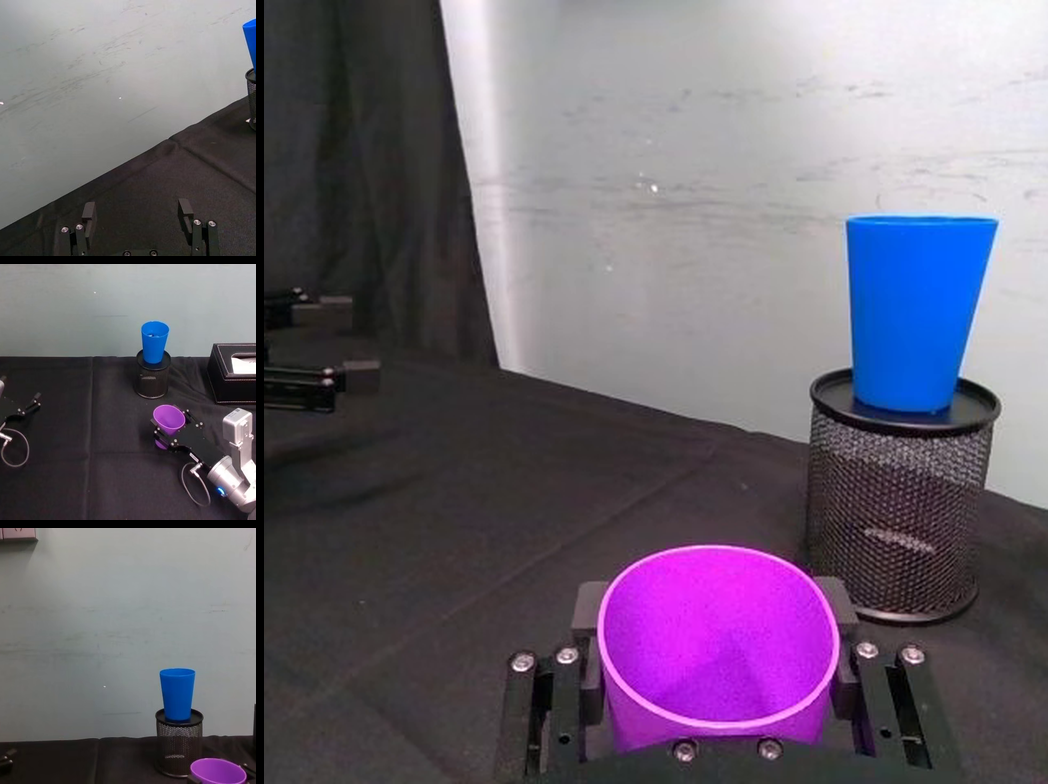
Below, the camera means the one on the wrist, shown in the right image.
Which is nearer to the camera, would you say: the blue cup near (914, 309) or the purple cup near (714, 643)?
the purple cup
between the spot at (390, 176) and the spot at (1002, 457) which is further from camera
the spot at (390, 176)
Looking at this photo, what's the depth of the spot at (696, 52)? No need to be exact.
77 centimeters
